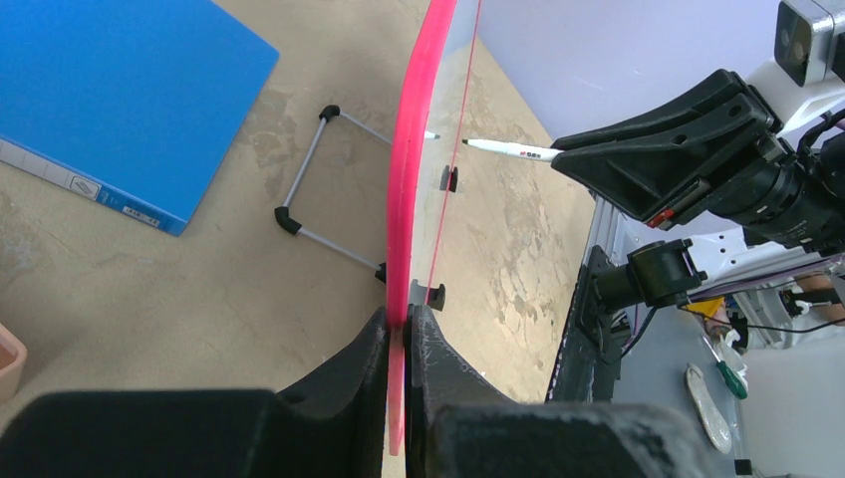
For the fingers to line up with the white marker at (535, 153), the hand should shift 86 millimetres right.
